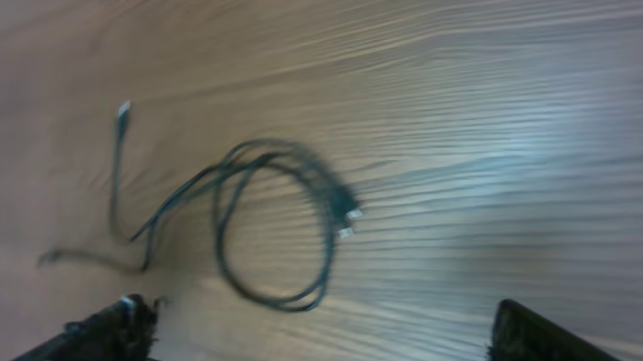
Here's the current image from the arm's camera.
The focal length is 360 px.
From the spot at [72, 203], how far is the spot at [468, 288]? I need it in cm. 53.1
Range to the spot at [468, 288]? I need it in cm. 27.3
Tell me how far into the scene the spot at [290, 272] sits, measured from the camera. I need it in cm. 34.6
